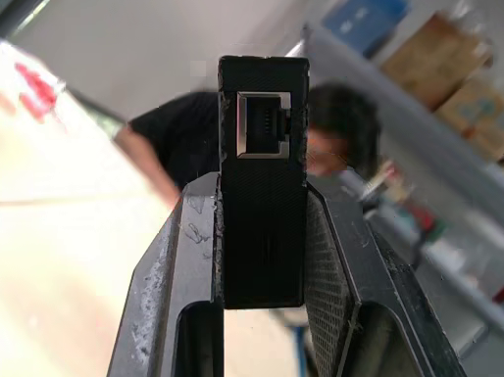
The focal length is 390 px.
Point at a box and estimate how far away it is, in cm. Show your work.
Pixel: (262, 212)
Opposite edges: (263, 58), (263, 307)
Apparent size = 307 - 58 = 249 px
Real size: about 5.8 cm
Distance = focal length * real size / apparent size = 390 * 5.8 / 249 = 9.1 cm
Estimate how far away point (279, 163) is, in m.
0.089
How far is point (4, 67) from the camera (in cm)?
47.7
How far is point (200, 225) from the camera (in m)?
0.072
